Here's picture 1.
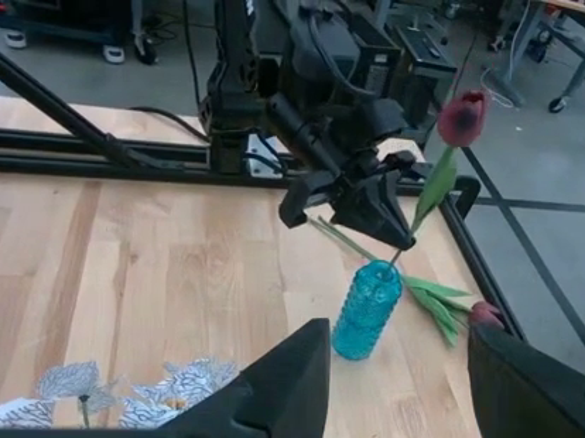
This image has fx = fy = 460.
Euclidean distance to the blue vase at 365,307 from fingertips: 0.382 m
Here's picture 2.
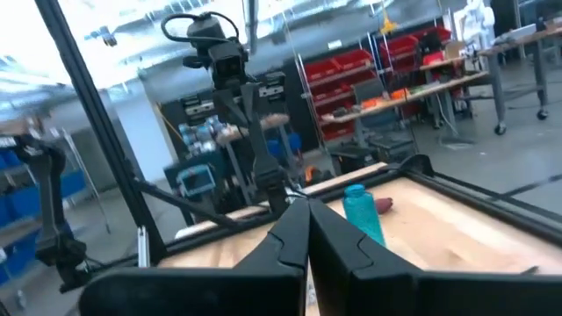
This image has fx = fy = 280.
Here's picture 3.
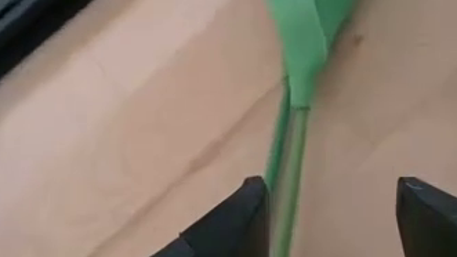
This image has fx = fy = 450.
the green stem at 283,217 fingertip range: 0.048 m
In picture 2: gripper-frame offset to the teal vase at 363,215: 0.125 m right, 0.198 m down, 0.314 m forward
